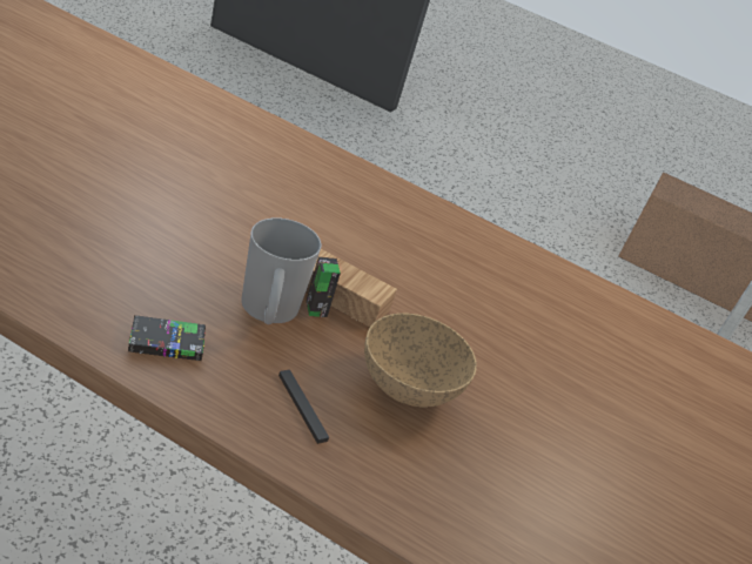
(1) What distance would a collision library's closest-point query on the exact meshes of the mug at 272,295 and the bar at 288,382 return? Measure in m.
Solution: 0.05 m
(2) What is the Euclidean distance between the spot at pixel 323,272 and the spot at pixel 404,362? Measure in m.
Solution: 0.12 m
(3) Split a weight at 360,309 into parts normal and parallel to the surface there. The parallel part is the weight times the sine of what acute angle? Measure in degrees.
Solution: 90 deg
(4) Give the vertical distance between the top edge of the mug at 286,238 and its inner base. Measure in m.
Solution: 0.08 m
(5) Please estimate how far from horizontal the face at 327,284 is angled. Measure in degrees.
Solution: 90 deg
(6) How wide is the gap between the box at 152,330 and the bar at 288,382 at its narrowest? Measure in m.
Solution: 0.07 m
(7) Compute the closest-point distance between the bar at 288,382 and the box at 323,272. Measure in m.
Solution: 0.09 m
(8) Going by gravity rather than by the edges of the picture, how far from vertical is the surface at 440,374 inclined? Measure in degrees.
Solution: 49 deg
